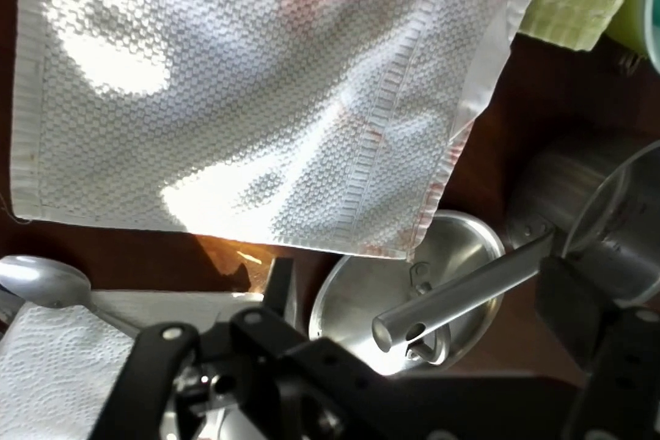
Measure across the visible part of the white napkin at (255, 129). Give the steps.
Actual size: about 27.7 cm
Edge pixels: (13, 129), (469, 129)
Size in pixels = 469 - 13 = 456 px
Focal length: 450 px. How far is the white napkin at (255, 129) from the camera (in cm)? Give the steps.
Distance = focal length * actual size / size in pixels = 450 * 27.7 / 456 = 27.3 cm
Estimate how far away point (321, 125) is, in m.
0.286
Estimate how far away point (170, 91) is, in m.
0.253
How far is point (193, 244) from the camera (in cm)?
30.4
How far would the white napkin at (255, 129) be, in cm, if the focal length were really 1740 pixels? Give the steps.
Distance = focal length * actual size / size in pixels = 1740 * 27.7 / 456 = 105.7 cm
